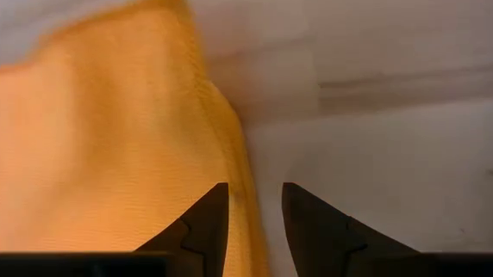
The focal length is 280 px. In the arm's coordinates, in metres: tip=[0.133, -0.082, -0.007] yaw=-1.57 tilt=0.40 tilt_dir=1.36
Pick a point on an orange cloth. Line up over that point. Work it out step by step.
Orange cloth: at (102, 142)
Spot straight below the gripper: (266, 185)
Gap right in the image ~ -0.080 m
Gap up in the image ~ 0.011 m
Image right, in the arm's axes = (cos(yaw), sin(yaw)) = (cos(-1.57), sin(-1.57)) = (0.001, -1.000)
Image up, in the arm's axes = (-sin(yaw), cos(yaw)) = (1.000, 0.001)
Move = gap right * image right + gap up * image up = -0.080 * (0.001, -1.000) + 0.011 * (1.000, 0.001) = (0.011, 0.080) m
Goal = tip + move = (0.133, -0.082) + (0.011, 0.080) = (0.144, -0.002) m
Distance to move = sqrt(0.011**2 + 0.080**2) = 0.081 m
Already lined up (within 0.02 m)? 0.081 >= 0.02, so no
